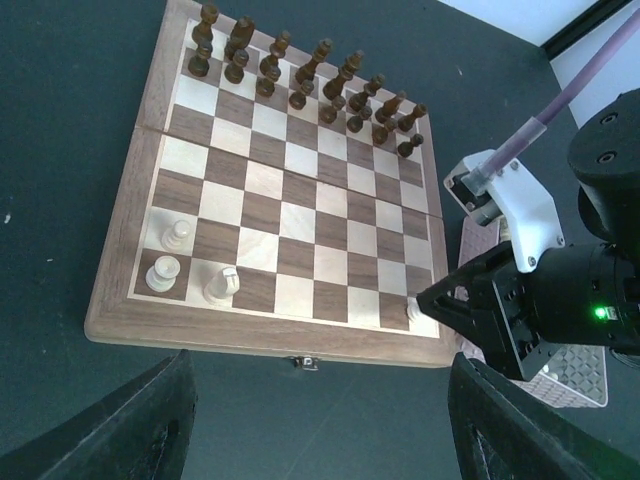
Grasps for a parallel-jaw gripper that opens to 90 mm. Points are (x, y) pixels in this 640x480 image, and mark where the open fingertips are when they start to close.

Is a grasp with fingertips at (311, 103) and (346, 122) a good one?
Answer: Yes

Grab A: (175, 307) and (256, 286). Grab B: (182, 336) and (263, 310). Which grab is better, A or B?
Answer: A

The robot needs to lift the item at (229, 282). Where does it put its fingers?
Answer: [[189, 294], [241, 287]]

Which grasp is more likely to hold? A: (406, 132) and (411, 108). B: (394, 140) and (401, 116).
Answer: A

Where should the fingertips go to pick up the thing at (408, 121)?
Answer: [[397, 109], [420, 131]]

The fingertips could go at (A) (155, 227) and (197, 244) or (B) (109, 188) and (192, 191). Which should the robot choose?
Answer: A

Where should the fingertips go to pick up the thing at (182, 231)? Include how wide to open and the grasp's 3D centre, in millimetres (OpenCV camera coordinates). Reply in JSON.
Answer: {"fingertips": [[148, 227], [203, 247]], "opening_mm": 36, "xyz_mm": [-94, -3, 252]}

